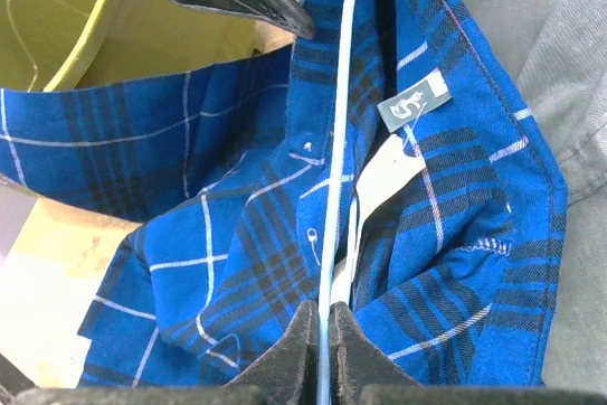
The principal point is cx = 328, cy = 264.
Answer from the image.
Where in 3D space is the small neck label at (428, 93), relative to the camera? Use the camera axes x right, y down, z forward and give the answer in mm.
(48, -82, 210)
